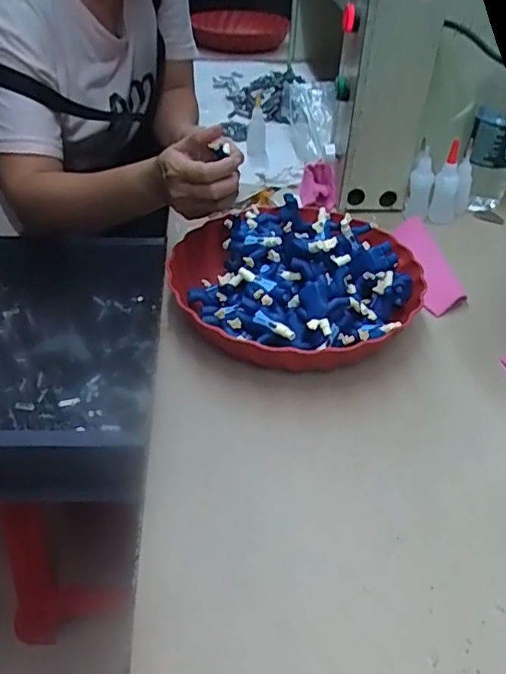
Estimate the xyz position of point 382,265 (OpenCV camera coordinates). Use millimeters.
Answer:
(124, -69, 535)

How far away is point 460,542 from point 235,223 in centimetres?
35.4

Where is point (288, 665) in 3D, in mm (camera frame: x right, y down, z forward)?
(20, 187, 322)

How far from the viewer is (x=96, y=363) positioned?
0.783 m

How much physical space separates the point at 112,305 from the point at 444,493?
643 mm

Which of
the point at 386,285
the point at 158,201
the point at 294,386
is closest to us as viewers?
the point at 294,386

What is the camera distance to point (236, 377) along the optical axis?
478 millimetres

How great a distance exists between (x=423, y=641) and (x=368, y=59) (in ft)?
1.842

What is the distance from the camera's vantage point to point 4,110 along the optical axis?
0.671 m

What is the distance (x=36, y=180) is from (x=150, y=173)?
8.56 inches

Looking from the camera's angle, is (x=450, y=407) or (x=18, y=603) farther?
(x=18, y=603)

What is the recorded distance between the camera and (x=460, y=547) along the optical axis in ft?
1.274

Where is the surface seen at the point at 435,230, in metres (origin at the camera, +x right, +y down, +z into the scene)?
(0.230, -0.134, 0.705)

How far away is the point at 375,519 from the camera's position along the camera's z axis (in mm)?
396

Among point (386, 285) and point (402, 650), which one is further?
point (386, 285)

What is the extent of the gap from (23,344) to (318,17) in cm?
88.3

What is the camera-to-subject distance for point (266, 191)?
749mm

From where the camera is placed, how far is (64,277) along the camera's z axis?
35.81 inches

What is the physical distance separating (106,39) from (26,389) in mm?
515

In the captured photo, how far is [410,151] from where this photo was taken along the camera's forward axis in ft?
2.274

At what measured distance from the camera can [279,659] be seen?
12.78 inches

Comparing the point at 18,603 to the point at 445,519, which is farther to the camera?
the point at 18,603

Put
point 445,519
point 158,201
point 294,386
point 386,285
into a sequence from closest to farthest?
point 445,519
point 294,386
point 386,285
point 158,201
